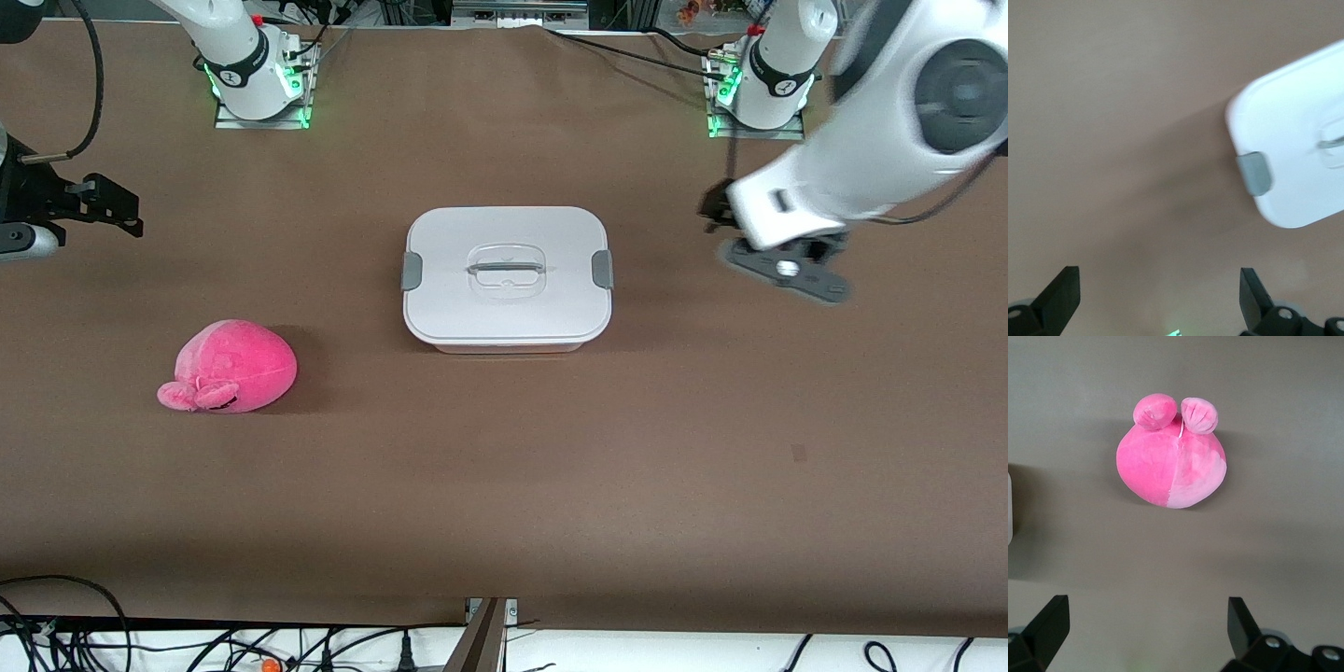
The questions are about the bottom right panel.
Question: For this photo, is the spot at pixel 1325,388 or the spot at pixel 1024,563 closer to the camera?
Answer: spot at pixel 1325,388

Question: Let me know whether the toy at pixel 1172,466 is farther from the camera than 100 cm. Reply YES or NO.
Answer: NO

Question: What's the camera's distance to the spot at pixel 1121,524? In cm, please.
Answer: 56.3

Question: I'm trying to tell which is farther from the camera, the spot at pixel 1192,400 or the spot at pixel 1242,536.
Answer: spot at pixel 1242,536

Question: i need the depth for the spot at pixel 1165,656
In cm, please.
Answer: 62.2

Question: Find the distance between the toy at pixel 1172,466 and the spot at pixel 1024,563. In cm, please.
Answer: 42.4

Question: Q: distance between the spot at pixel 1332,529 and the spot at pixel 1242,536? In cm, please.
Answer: 18.1

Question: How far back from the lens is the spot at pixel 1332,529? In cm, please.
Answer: 55.1

